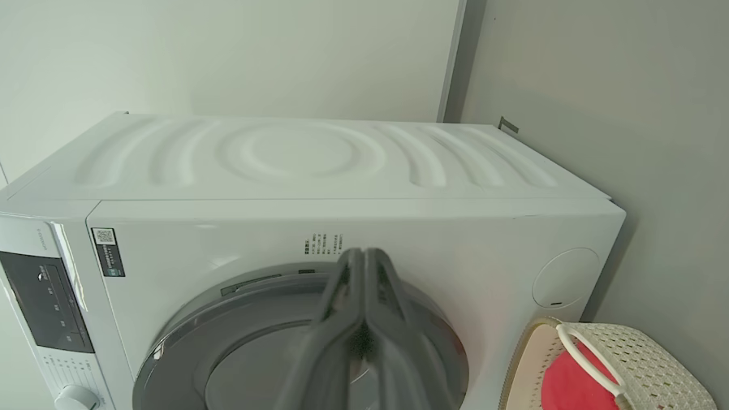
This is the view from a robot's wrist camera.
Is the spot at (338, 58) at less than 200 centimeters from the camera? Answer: yes
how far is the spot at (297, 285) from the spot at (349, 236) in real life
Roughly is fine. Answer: ~8 centimeters
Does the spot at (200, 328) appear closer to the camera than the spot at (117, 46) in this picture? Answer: yes
